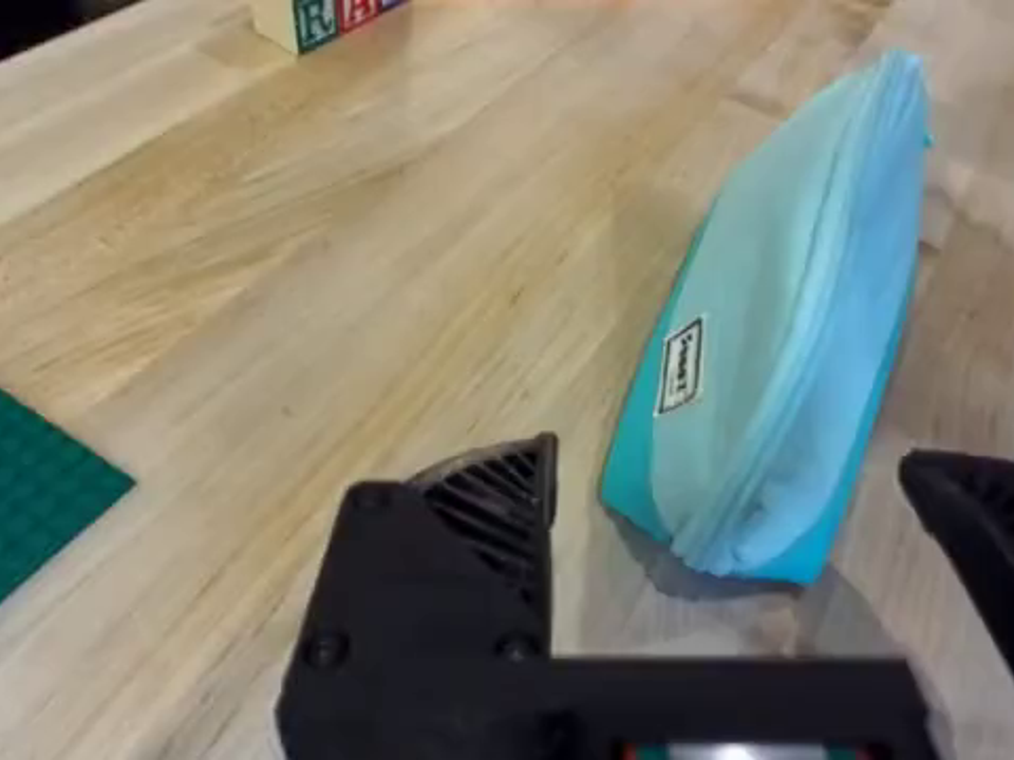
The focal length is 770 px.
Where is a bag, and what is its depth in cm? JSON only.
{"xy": [791, 336], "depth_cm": 20.4}
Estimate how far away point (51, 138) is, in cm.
32.4
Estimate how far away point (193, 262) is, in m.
0.295
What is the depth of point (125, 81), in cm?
35.3
